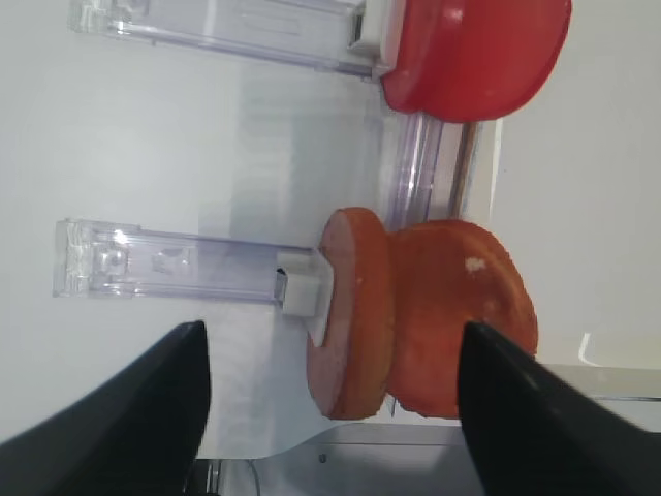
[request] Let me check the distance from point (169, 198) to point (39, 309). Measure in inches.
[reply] 3.4
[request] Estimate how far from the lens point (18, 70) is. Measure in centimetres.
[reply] 23.8
